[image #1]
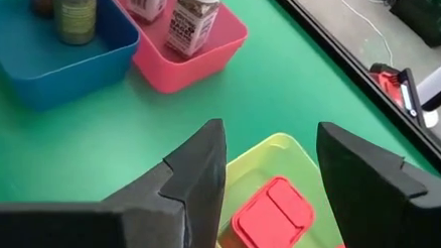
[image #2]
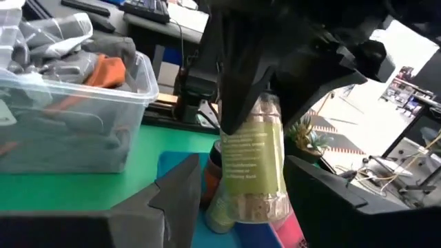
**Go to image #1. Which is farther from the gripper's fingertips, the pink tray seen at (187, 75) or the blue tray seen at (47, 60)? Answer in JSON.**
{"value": "blue tray"}

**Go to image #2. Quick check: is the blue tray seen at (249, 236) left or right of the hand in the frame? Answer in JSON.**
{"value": "right"}

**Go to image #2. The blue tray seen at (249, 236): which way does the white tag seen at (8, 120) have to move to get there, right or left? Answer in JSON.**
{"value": "right"}

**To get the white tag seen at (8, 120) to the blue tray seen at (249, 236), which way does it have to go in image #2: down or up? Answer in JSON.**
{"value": "down"}

